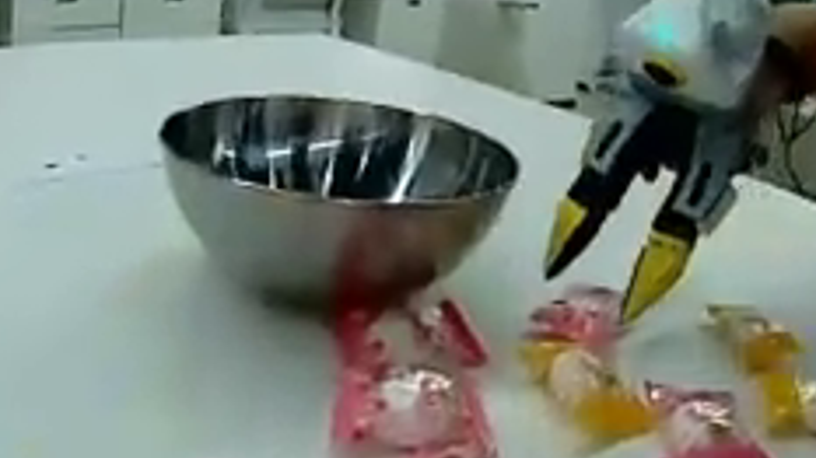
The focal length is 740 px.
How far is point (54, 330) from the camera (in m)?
0.35
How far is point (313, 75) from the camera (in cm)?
103.8
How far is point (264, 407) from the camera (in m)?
0.32
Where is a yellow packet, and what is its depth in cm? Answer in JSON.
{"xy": [576, 379], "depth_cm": 33.4}
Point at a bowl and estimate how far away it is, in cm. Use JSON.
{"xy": [320, 201], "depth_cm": 32.0}
